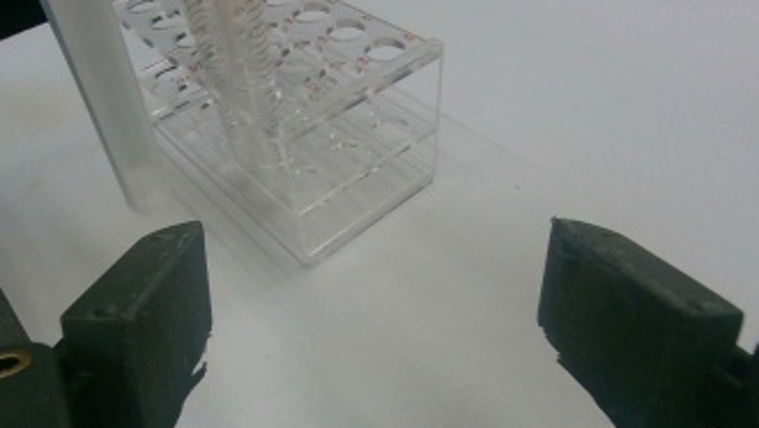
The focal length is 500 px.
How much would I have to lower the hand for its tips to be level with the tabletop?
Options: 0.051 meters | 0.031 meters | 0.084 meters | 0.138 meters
0.084 meters
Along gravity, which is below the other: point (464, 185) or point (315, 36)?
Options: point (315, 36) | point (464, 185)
point (464, 185)
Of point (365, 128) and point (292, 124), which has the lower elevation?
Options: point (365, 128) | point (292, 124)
point (365, 128)
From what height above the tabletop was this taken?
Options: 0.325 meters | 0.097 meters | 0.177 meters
0.177 meters
